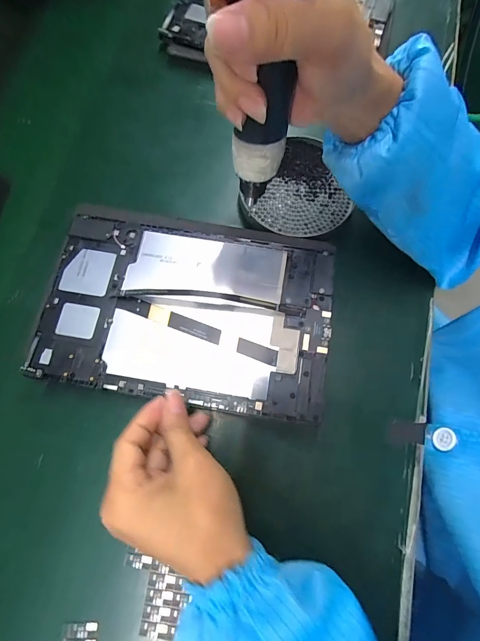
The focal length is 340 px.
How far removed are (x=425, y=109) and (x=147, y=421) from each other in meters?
0.257

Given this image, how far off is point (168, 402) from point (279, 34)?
0.214 m

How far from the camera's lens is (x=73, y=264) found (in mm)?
306

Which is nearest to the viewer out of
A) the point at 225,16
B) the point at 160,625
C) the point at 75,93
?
the point at 225,16

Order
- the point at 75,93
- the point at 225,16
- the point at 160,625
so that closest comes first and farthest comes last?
the point at 225,16 → the point at 160,625 → the point at 75,93

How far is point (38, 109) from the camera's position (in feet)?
1.287

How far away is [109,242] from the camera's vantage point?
31.0 cm

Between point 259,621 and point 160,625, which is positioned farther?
point 160,625

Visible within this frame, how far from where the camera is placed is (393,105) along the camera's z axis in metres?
0.212

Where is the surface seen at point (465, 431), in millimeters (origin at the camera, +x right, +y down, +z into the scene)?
(193, 95, 295)

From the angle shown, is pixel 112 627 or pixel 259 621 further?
pixel 112 627

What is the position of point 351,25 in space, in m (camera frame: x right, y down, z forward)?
(0.051, -0.135, 0.157)

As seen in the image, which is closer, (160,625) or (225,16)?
(225,16)

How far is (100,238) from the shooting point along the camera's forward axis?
0.310 meters

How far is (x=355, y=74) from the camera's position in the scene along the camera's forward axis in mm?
177

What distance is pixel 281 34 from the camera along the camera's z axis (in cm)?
14.6

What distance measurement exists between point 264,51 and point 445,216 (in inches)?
7.65

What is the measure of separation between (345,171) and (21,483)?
1.133ft

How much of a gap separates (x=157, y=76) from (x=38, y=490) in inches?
16.71

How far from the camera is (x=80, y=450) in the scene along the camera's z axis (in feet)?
0.937

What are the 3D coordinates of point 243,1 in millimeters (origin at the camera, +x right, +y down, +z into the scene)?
(1, -133, 144)

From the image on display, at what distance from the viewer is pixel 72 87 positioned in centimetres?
39.1
